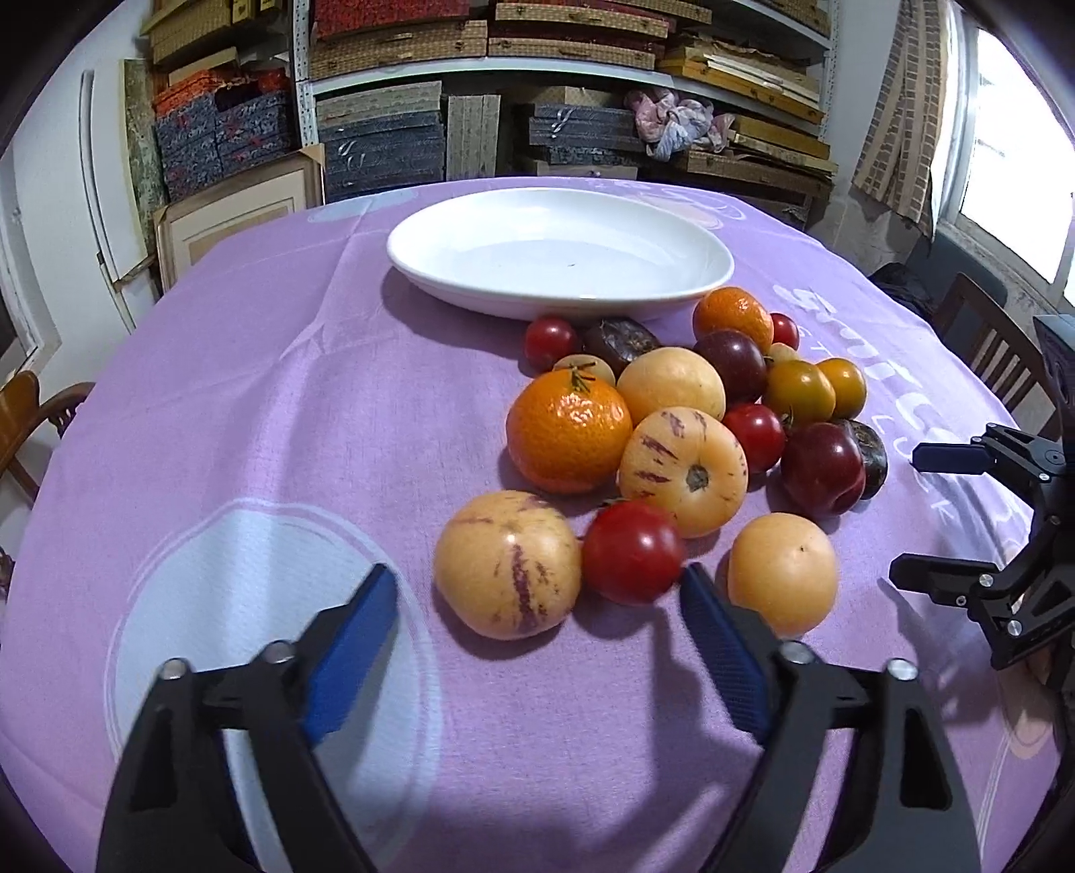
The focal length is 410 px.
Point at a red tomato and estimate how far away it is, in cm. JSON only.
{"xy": [632, 551], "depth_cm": 10.8}
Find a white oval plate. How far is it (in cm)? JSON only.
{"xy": [562, 269], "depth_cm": 28.0}
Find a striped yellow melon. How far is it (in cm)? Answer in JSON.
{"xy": [508, 563], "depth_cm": 10.5}
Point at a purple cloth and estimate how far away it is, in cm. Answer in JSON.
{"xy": [269, 437], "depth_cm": 17.4}
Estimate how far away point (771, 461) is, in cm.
15.4
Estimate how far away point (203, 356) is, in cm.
22.5
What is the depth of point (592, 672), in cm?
11.5
